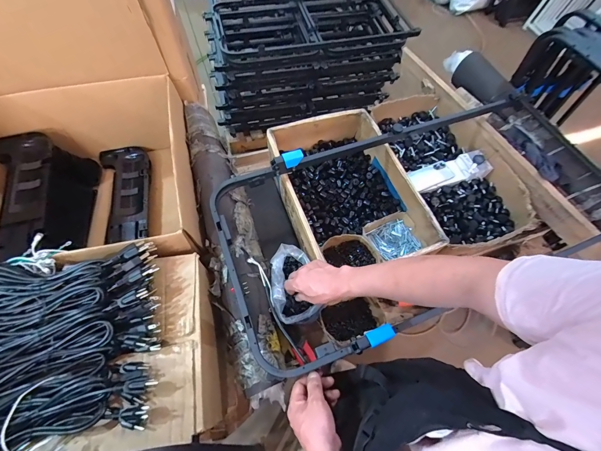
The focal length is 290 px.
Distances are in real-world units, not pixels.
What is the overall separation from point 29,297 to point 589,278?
80.6 cm

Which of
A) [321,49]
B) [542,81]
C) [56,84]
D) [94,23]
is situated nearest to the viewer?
[94,23]

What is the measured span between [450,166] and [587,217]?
373mm

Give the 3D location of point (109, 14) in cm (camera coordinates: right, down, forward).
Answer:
(-46.3, -51.1, 70.3)

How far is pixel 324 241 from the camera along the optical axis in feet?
2.870

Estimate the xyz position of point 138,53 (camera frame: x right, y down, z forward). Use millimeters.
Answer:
(-444, -471, 792)

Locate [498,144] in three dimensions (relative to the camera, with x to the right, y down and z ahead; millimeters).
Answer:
(625, -255, 914)

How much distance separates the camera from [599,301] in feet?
0.815

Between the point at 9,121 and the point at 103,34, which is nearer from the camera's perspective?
the point at 103,34

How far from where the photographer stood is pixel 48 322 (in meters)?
0.530

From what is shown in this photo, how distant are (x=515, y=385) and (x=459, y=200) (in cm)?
78.1

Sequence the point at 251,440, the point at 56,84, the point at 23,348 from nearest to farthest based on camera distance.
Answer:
the point at 23,348, the point at 56,84, the point at 251,440

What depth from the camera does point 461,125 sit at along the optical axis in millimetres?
968

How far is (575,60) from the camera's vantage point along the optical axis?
2.670ft

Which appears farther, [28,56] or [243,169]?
[243,169]

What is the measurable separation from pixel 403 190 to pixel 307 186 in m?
0.294

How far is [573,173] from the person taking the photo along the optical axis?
81.7 centimetres

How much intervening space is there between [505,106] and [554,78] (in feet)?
0.618

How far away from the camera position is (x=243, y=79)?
5.112 feet

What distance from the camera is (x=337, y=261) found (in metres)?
0.852

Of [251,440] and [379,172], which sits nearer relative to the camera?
[379,172]

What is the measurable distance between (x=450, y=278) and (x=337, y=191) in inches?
22.02

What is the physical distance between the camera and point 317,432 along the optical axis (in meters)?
0.458
